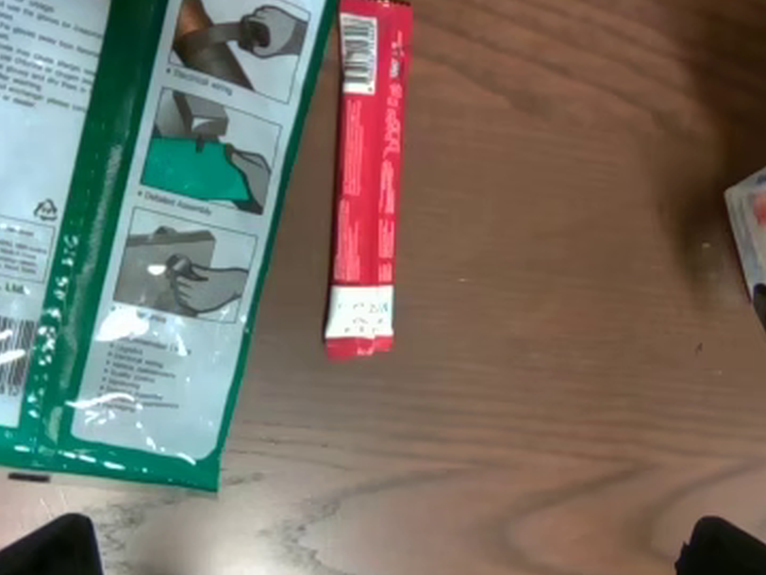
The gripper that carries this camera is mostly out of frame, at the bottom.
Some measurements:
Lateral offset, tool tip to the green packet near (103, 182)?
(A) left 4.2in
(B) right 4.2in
A
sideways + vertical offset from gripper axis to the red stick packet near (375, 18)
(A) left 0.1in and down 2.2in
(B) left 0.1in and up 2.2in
B
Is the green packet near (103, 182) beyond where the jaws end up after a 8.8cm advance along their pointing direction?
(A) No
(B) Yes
B
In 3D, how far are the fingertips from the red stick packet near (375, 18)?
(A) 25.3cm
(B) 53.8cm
A
